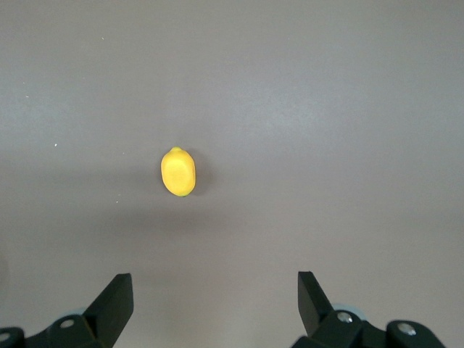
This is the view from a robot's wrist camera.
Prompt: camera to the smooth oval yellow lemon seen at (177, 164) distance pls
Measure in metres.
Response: 0.495 m.

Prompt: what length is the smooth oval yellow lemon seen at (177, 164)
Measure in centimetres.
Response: 8.8 cm.

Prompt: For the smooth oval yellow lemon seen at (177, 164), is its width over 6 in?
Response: No.

